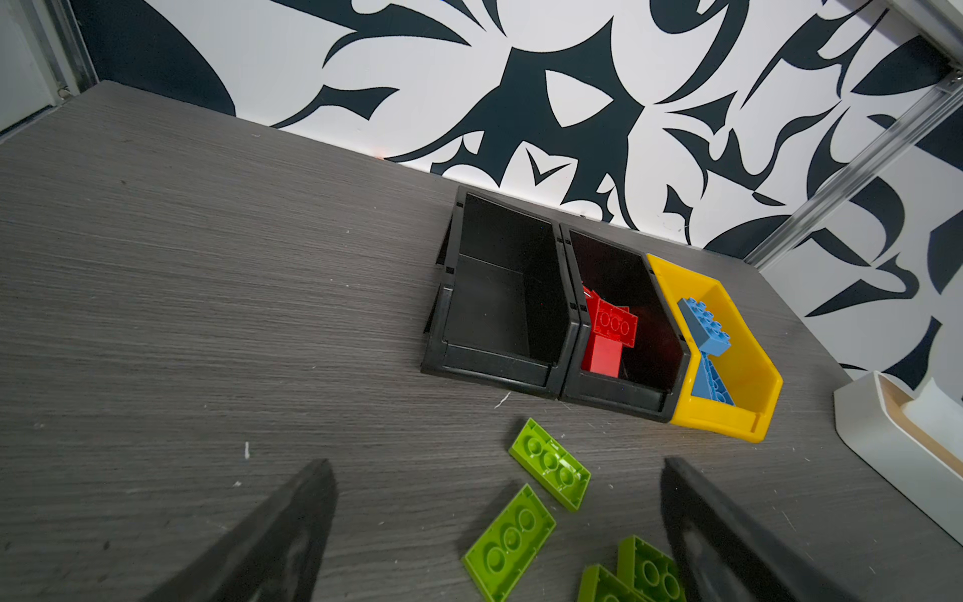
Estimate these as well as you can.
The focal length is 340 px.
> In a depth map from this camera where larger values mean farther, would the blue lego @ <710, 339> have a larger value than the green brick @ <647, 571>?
yes
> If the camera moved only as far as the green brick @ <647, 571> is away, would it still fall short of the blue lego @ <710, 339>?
yes
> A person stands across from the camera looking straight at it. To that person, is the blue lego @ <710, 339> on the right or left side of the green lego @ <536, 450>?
left
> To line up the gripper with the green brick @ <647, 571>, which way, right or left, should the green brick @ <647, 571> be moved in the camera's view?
left
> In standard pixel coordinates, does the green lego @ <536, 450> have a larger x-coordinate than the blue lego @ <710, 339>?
no
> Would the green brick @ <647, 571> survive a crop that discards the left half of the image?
yes
